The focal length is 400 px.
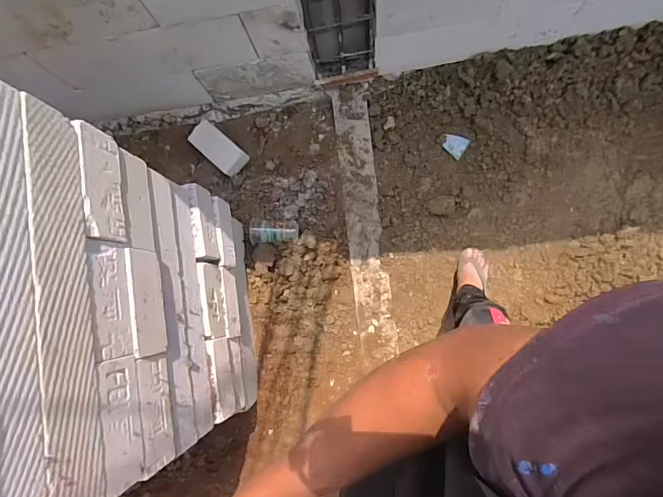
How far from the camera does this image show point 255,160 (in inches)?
54.18

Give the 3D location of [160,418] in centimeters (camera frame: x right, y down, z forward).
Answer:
(-30.6, 30.4, 71.9)

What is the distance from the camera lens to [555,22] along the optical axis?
3.693 feet

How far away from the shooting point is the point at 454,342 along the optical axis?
0.947 feet

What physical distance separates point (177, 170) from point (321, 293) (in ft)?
2.224

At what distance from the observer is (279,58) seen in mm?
1159

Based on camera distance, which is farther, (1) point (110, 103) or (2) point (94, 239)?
(1) point (110, 103)

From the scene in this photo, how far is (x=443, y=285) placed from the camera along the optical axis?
1.302 metres

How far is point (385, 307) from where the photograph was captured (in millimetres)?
1299

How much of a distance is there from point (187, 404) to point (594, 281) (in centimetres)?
124.7

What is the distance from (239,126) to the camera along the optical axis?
4.570 ft

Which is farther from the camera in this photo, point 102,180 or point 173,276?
point 173,276

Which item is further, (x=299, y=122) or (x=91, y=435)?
(x=299, y=122)

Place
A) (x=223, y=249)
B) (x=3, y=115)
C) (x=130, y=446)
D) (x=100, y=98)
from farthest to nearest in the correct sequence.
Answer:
1. (x=100, y=98)
2. (x=223, y=249)
3. (x=130, y=446)
4. (x=3, y=115)

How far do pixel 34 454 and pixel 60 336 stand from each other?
0.466ft

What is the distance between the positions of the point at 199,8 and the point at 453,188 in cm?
88.6

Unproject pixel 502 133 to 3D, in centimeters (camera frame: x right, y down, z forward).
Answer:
(54.1, -36.6, 127.0)

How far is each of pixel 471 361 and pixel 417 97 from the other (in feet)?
4.011

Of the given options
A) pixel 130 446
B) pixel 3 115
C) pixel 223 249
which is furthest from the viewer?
pixel 223 249

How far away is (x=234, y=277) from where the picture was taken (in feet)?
3.714

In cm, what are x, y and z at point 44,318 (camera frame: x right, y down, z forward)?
(-37.0, 9.1, 51.9)

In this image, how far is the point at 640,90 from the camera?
1.229 m

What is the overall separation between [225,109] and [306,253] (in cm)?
57.1
